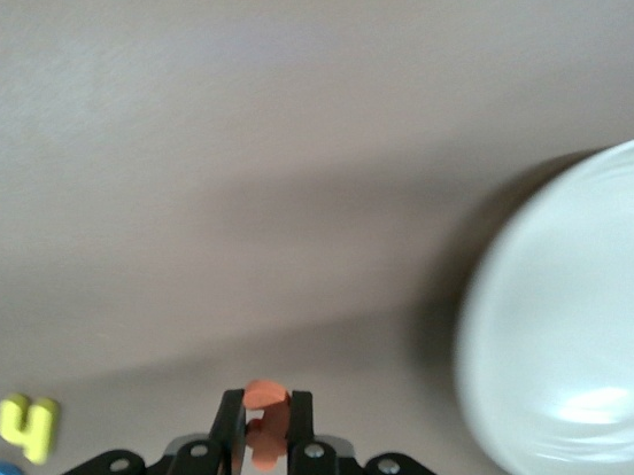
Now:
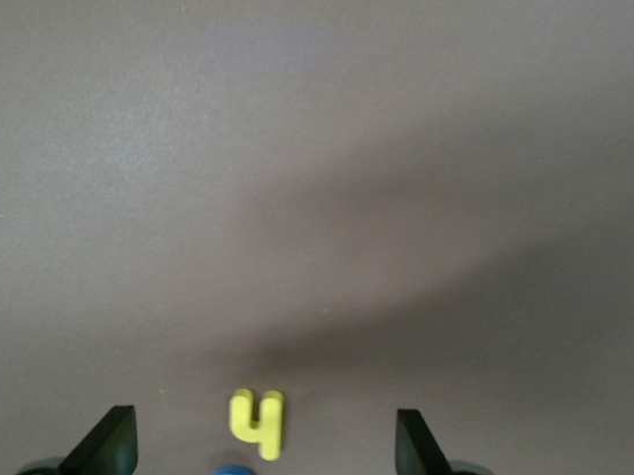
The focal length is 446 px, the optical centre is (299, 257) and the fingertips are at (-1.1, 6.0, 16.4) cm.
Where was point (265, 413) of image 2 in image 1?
[34, 418]
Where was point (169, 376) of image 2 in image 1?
out of view
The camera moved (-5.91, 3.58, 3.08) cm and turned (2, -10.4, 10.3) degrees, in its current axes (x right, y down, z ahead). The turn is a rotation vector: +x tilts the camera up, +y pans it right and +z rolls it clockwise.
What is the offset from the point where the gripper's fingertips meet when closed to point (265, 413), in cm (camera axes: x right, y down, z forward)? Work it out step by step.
Match in image 1: (34, 418)
Lens distortion: small
Corrected for the turn = (34, 418) rotated by (-2, 10.4, -10.3) degrees = (162, 457)
Parallax in x = 162 - 265 = -103 px
Pixels from centre = 162 - 299 = -137 px
Depth = (focal length · move right - pixels from centre · move ahead) / parallax = (446 · (-5.91) - (-137) · 3.08) / (-103) = (-2635.86 - (-421.96)) / (-103) = -2213.9 / (-103) = 21.5 cm
Right of the camera = (x - centre x) · depth / focal length = (265 - 299) · 21.5 / 446 = -1.6 cm
Down from the camera = (y - centre y) · depth / focal length = (413 - 257) · 21.5 / 446 = 7.5 cm
Offset = (right, down, depth) - fingertips = (-1.6, 7.5, 21.5) - (-1.1, 6.0, 16.4) = (-0.5, 1.5, 5.1) cm
Would the fingertips close on that exact spot? no
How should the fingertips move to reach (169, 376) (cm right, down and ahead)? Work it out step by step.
Match in image 1: out of view, so can't triangulate
Depth by eye ≈ 21.4 cm
Right of the camera = (x - centre x) · depth / focal length = (169 - 299) · 21.4 / 446 = -6.2 cm
Down from the camera = (y - centre y) · depth / focal length = (376 - 257) · 21.4 / 446 = 5.7 cm
Offset = (right, down, depth) - fingertips = (-6.2, 5.7, 21.4) - (-1.1, 6.0, 16.4) = (-5.1, -0.3, 5.0) cm
Would the fingertips close on that exact spot? no
